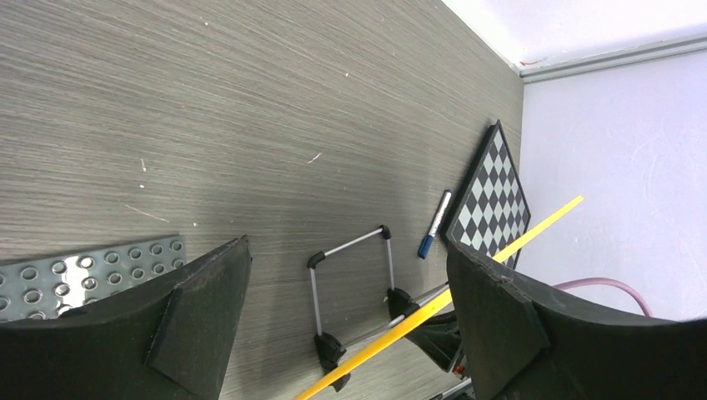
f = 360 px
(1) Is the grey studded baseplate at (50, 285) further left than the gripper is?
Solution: Yes
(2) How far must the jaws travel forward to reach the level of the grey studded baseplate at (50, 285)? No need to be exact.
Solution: 3 centimeters
